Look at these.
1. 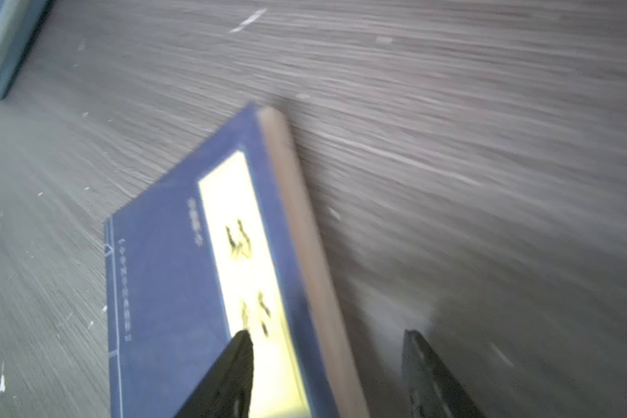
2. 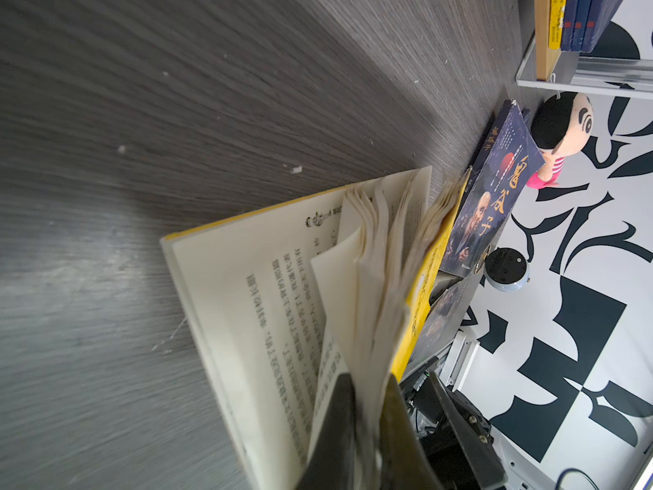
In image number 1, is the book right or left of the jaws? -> left
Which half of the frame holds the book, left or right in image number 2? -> right
